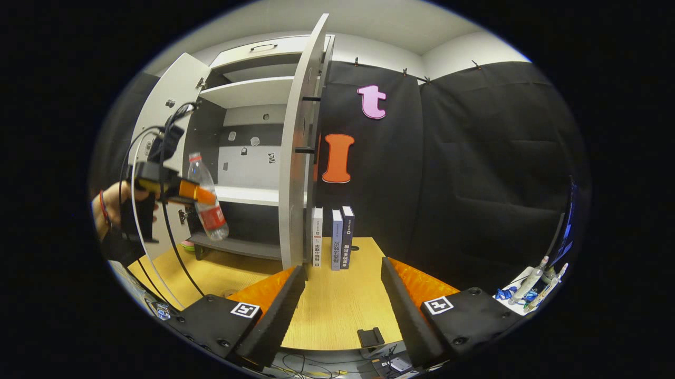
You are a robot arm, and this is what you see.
the wooden table at (337, 310) distance to camera (cm) = 41.1
pixel (243, 128) distance to camera (cm) = 69.7
pixel (374, 222) distance to camera (cm) = 103.6
pixel (327, 196) distance to camera (cm) = 97.3
pixel (470, 205) distance to camera (cm) = 71.1
pixel (233, 256) distance to camera (cm) = 63.6
distance from camera to pixel (368, 105) (cm) = 89.4
pixel (447, 180) depth from viewpoint (cm) = 84.4
